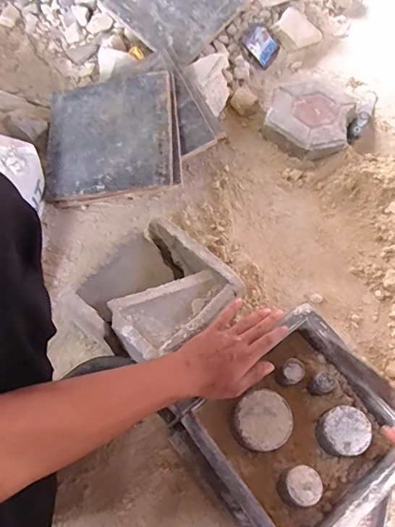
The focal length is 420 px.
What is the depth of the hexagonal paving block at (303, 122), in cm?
91.2
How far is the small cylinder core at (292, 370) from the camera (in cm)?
59.4
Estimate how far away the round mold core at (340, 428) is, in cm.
56.6
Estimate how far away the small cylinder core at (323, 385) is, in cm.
58.6
